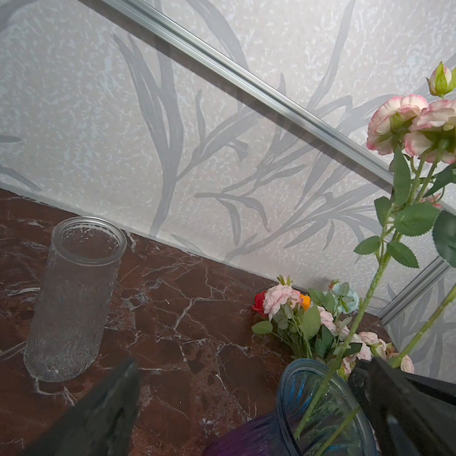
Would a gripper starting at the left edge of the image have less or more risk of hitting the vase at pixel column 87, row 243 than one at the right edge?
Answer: more
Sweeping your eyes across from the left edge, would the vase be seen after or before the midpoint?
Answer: before
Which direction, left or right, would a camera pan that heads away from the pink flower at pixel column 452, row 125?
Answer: left
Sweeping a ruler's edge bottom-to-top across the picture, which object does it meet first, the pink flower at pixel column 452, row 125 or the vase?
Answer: the vase
